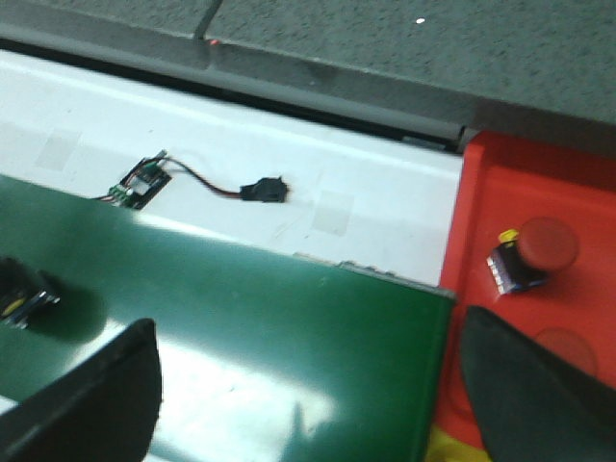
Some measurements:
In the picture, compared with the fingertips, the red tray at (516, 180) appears higher.
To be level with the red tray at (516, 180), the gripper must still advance 30.0 cm.
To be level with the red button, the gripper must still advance 18.3 cm.
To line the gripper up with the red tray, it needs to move 17.7 cm right.
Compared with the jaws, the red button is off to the right.
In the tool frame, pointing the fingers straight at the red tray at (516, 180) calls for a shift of 17.7 cm right and 4.1 cm down.
